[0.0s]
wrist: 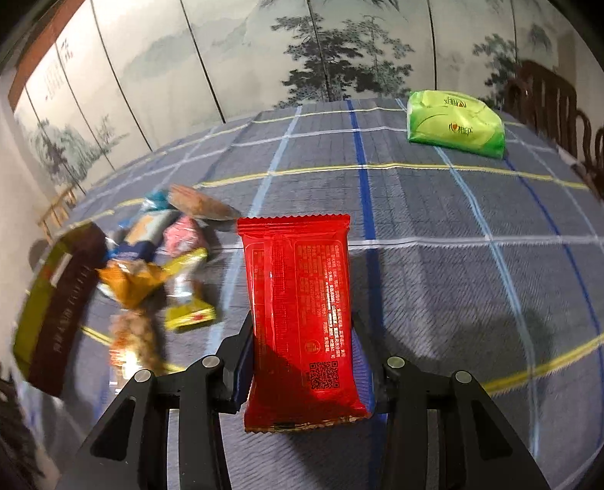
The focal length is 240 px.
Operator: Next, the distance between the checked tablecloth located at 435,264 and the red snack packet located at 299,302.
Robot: 10.1 cm
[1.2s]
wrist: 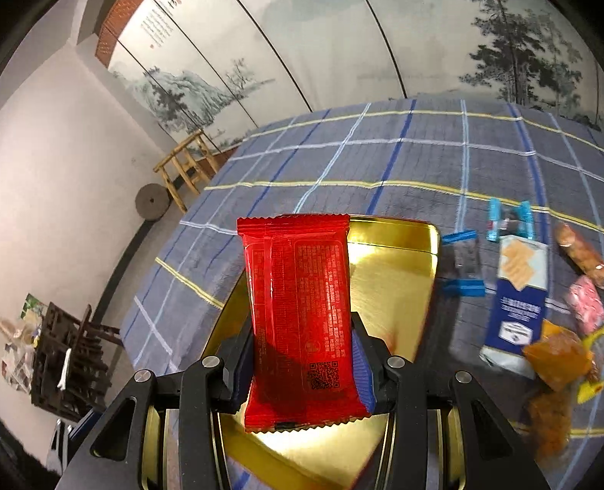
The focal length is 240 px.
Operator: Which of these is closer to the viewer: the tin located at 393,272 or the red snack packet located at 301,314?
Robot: The red snack packet
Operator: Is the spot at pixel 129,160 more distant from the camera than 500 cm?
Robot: Nope
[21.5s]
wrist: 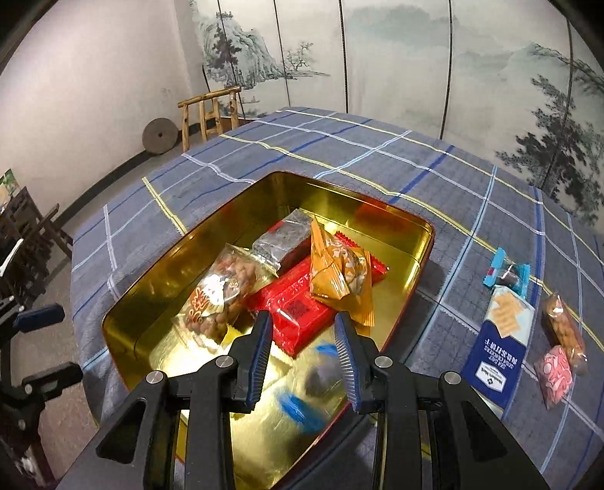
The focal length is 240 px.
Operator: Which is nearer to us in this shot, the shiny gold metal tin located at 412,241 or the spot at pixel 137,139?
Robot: The shiny gold metal tin located at 412,241
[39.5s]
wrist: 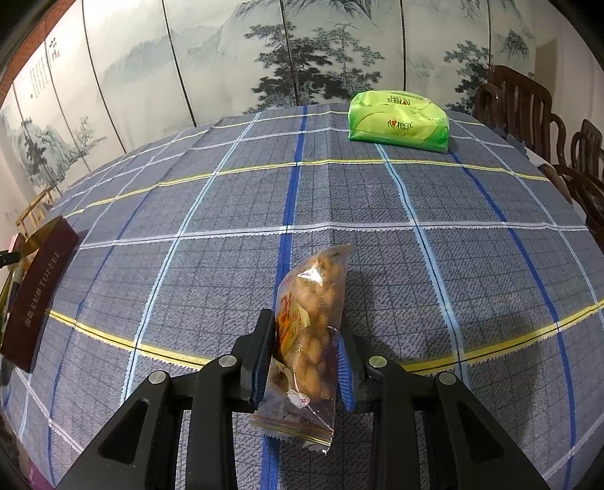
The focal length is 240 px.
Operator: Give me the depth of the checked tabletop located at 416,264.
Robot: 14.7 cm
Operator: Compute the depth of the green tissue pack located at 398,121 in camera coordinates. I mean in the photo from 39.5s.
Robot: 24.7 cm
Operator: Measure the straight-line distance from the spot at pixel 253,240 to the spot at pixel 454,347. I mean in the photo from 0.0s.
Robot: 12.8 cm
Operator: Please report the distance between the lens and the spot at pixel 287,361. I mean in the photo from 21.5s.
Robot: 15.7 cm
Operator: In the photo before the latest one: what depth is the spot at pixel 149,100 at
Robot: 201.8 cm
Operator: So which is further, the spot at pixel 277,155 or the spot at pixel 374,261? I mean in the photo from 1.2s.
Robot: The spot at pixel 277,155
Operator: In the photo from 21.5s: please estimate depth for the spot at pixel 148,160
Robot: 240.8 cm
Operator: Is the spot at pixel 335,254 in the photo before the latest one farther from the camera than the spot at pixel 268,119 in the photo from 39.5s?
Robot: Nope
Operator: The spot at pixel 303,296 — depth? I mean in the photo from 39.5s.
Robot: 10.2 cm
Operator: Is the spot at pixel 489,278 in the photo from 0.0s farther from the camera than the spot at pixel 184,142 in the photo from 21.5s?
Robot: Nope
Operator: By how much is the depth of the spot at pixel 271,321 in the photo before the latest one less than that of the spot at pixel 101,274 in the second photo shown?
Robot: 207.2 cm
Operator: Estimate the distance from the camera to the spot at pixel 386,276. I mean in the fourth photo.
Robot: 14.5 cm
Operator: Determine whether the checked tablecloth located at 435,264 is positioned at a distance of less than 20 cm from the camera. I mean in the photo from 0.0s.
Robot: Yep
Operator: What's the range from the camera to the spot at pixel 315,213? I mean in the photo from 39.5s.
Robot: 19.5 cm
